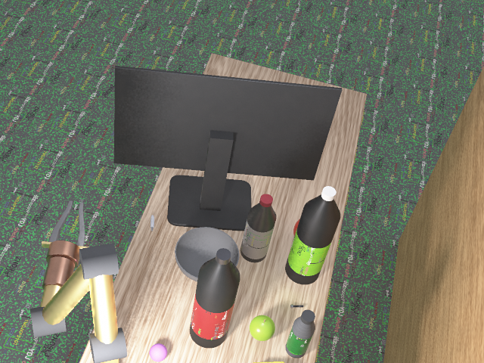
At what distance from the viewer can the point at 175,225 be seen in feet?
6.391

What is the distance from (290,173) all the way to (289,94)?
272 mm

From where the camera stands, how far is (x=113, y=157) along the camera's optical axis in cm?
295.7

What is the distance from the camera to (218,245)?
190.4 cm

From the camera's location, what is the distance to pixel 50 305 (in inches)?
59.83

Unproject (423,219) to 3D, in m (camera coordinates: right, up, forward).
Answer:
(0.600, -0.127, 2.514)

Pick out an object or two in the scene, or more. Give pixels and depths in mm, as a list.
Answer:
- bowl (202, 249): 1905 mm
- ball (158, 352): 1672 mm

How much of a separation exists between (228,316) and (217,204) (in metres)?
0.390

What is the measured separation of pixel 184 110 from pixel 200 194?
333mm

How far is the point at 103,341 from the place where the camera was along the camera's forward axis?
1.486m

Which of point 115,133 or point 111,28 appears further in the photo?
point 111,28

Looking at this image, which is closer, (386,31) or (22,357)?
(22,357)

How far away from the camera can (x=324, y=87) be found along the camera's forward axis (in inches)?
67.03

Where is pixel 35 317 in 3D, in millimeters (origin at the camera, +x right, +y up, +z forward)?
(-418, -274, 1534)

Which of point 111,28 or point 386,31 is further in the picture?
point 386,31

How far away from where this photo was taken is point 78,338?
7.995 feet

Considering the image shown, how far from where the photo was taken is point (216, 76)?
5.502 feet

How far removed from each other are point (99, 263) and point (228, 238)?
522mm
